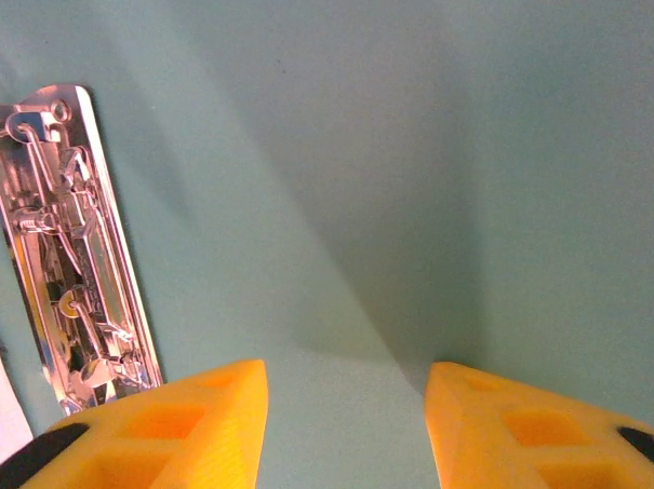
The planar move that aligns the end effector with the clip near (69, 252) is 7.9 centimetres left and 1.4 centimetres up.
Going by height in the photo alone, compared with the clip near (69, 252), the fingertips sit lower.
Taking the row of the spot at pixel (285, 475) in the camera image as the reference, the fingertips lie above it.
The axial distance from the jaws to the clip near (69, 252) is 3.3 centimetres.
